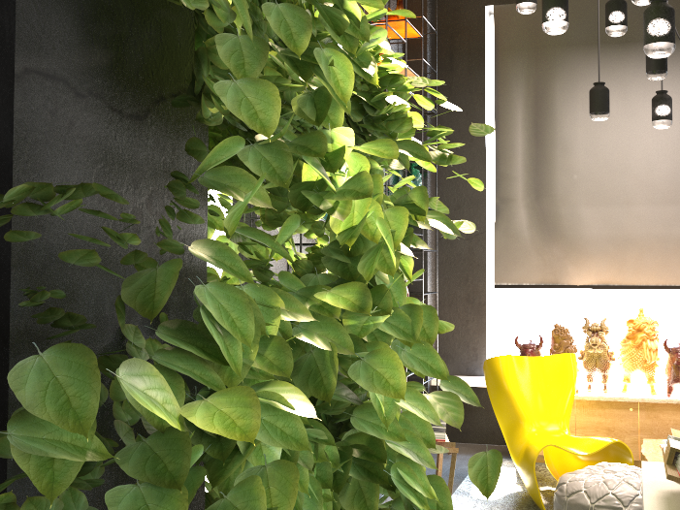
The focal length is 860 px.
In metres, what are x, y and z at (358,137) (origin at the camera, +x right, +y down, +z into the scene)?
(0.03, -0.21, 1.54)

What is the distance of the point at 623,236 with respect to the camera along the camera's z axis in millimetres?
6777

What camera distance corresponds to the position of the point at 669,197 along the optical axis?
6.67 m

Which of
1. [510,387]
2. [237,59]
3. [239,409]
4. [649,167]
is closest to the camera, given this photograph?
[239,409]

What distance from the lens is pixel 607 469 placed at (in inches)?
183

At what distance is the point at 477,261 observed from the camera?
282 inches

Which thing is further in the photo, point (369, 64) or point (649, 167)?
point (649, 167)

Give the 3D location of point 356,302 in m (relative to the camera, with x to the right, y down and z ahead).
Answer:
(0.02, 0.06, 1.01)

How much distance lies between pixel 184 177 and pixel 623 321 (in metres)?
6.43

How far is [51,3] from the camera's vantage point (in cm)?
110

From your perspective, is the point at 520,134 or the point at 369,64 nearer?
the point at 369,64

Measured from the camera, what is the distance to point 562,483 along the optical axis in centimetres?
464

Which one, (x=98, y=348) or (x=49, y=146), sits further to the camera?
(x=98, y=348)

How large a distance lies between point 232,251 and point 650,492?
202 cm

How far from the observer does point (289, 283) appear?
108 cm

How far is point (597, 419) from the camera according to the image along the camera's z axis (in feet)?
20.5

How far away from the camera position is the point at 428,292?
22.9 feet

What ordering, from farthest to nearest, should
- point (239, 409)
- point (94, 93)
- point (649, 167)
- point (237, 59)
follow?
point (649, 167)
point (94, 93)
point (237, 59)
point (239, 409)

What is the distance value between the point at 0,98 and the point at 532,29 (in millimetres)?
6548

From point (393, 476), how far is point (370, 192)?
0.37 meters

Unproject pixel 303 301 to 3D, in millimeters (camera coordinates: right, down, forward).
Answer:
(-43, 55, 1029)

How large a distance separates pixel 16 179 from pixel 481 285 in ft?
20.8

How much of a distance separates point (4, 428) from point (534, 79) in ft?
21.4
